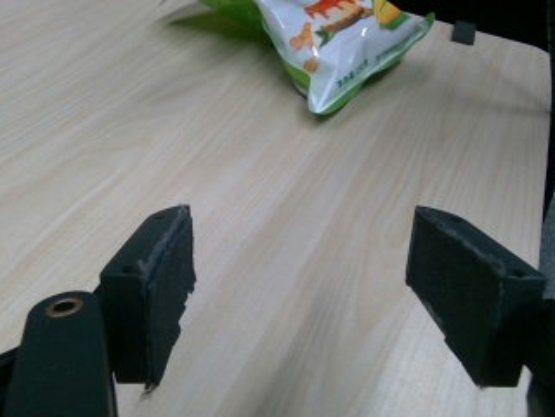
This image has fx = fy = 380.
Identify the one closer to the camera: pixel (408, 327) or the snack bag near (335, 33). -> pixel (408, 327)
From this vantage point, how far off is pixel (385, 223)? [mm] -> 209
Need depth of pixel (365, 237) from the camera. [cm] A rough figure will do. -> 20
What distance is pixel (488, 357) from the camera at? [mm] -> 74
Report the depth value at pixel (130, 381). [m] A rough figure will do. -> 0.07
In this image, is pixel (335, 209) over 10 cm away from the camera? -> yes
